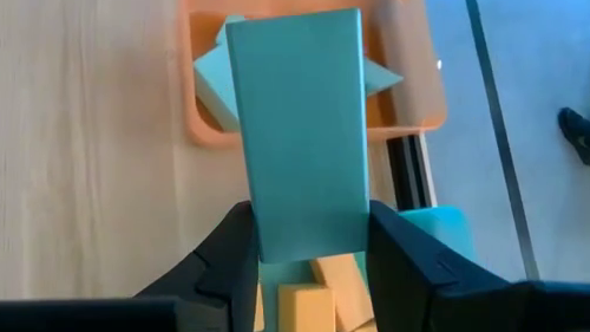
Check whether pixel [583, 119] lies at a greater depth than pixel [178, 156]. Write 1 for yes and 0 for no.

1

Find the distance between pixel [500, 273] and the camera.

Roughly 158.5cm from the viewpoint.

which one closer to camera, pixel [191, 213] or pixel [460, 156]?

The nearer one is pixel [191, 213].

distance camera pixel [104, 188]

I'd estimate 24.3cm.

